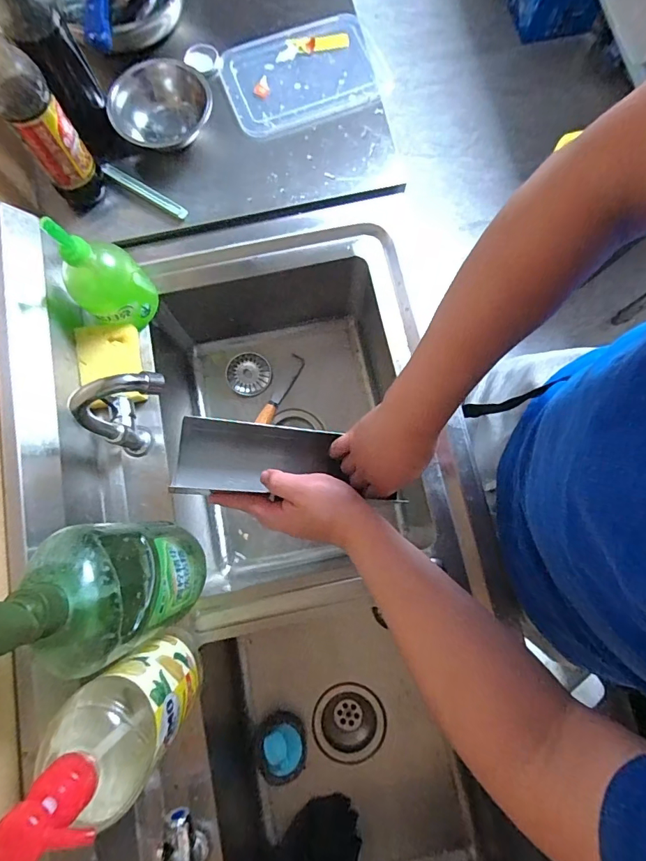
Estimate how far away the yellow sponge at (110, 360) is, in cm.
56.2
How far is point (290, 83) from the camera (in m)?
0.627
